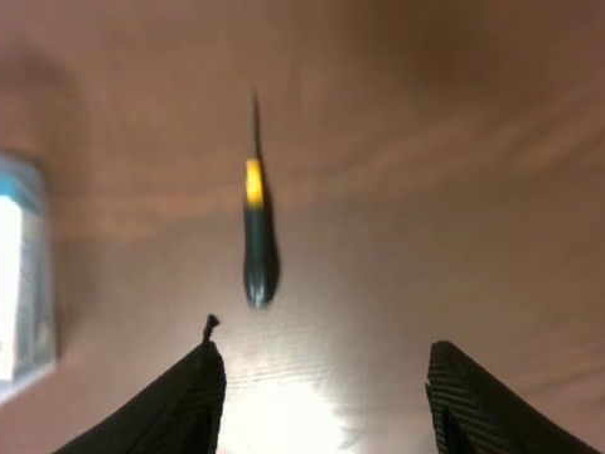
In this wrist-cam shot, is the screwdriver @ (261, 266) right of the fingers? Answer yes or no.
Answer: no
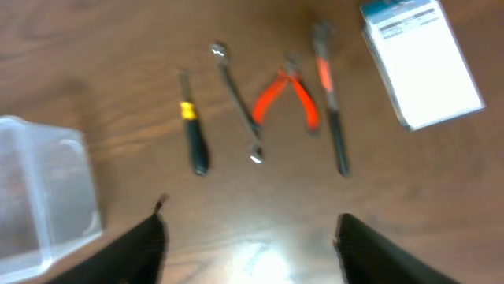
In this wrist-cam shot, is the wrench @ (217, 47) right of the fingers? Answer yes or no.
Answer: no
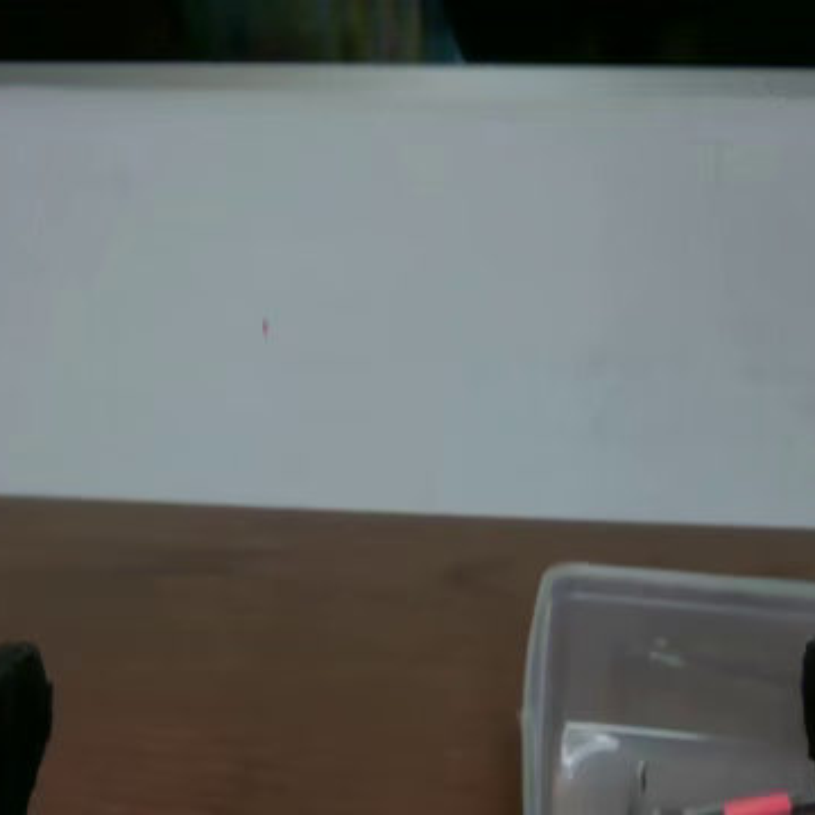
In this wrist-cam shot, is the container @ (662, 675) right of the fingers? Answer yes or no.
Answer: yes
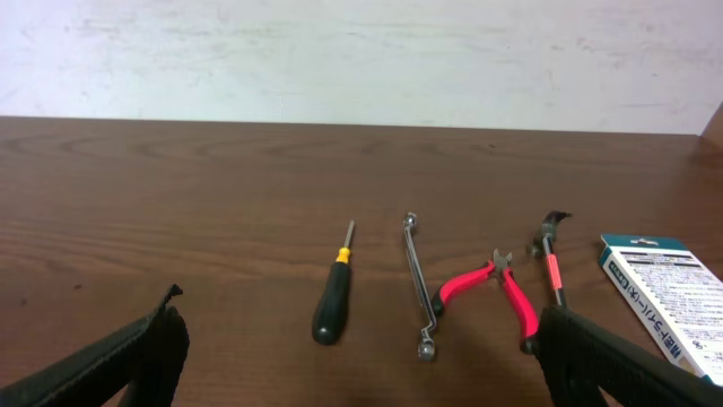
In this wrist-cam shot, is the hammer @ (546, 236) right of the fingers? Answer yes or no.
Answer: yes
